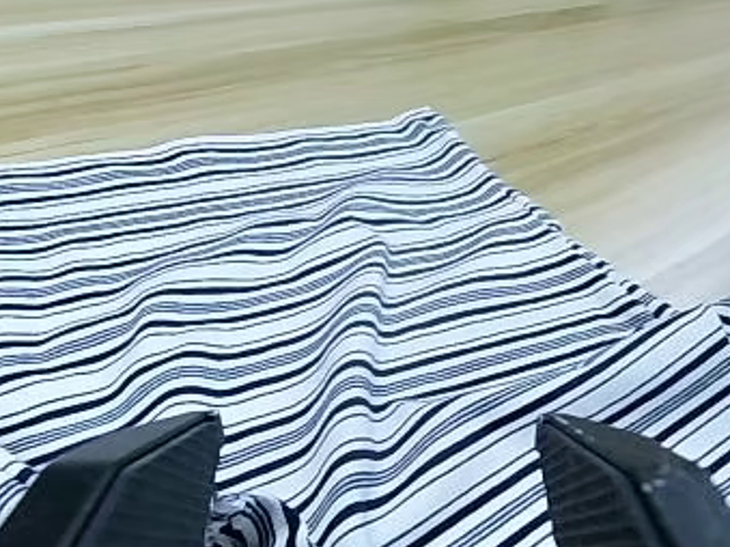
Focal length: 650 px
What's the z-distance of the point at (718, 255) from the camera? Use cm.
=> The depth is 35.1 cm.
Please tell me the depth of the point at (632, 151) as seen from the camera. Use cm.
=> The depth is 43.7 cm.
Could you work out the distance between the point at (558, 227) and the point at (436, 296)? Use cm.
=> I'd say 9.9 cm.
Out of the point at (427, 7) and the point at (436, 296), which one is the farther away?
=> The farther one is the point at (427, 7).
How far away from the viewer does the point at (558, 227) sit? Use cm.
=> 34.5 cm, roughly.
